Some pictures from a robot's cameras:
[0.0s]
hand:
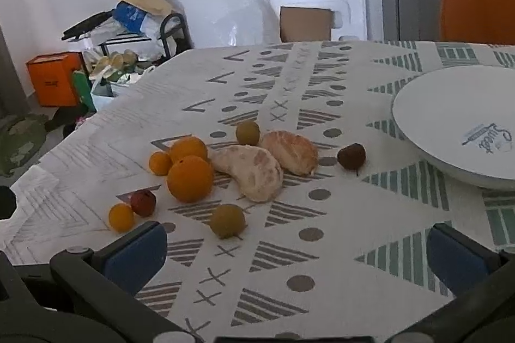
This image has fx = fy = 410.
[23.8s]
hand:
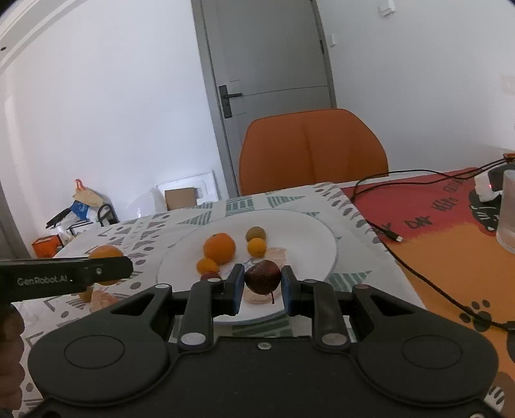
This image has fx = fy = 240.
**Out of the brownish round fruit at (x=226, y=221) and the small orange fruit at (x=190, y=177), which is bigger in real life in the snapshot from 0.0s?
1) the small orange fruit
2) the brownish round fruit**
1) the small orange fruit

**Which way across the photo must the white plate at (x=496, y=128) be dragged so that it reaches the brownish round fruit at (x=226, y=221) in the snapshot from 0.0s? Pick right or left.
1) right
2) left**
2) left

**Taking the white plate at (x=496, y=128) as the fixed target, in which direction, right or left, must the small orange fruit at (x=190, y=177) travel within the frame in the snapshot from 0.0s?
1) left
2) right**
2) right

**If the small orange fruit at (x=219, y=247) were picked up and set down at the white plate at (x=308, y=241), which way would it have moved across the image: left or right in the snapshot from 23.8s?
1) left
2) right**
2) right

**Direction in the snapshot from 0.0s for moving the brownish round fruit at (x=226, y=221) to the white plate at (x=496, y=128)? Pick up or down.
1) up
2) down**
1) up

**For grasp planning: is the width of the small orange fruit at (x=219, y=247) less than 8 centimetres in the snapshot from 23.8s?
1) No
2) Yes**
2) Yes

